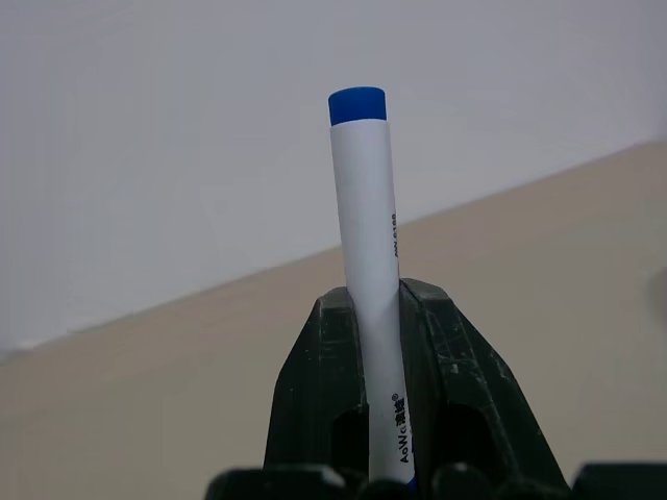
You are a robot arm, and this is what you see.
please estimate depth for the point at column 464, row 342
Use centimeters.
6.9 centimetres.

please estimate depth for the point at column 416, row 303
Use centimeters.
7.9 centimetres.

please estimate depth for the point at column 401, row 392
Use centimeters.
9.2 centimetres.

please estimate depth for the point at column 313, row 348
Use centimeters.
7.0 centimetres.

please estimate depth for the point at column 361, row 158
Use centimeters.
8.7 centimetres.

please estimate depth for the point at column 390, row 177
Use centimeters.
9.2 centimetres.

